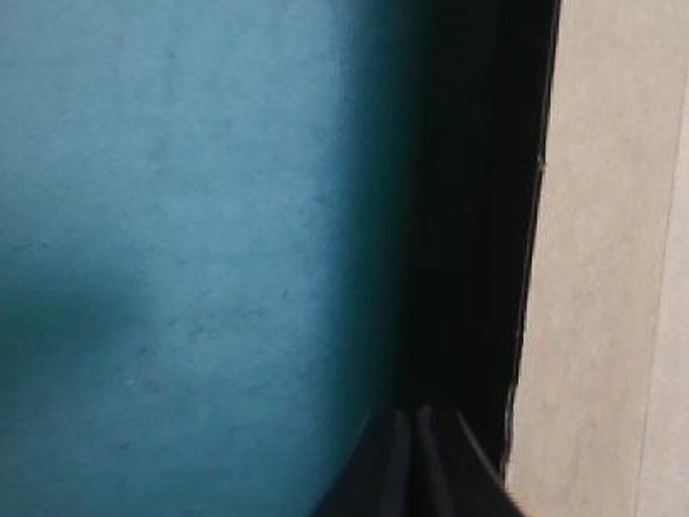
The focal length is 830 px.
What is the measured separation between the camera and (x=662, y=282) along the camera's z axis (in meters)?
0.257

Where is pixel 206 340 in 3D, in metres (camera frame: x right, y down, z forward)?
(-0.029, 0.017, 0.181)

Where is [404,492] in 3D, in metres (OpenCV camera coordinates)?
(0.007, 0.026, 0.093)

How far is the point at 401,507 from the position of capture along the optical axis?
0.295ft

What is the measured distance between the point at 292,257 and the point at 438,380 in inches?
1.97

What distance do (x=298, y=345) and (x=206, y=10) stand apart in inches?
2.96

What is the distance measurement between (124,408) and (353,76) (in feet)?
0.288

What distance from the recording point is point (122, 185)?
0.552 feet

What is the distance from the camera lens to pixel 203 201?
6.97 inches

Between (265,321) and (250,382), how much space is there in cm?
1.4

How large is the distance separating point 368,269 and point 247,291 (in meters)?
0.032

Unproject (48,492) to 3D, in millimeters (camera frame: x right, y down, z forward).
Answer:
(-57, 45, 167)

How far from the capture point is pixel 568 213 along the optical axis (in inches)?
7.62

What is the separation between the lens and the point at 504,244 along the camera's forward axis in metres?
0.193

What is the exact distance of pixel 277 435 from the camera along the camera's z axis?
193 millimetres

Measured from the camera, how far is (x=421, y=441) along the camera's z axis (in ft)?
0.340

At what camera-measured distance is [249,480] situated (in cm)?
19.0

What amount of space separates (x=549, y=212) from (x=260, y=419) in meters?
0.081
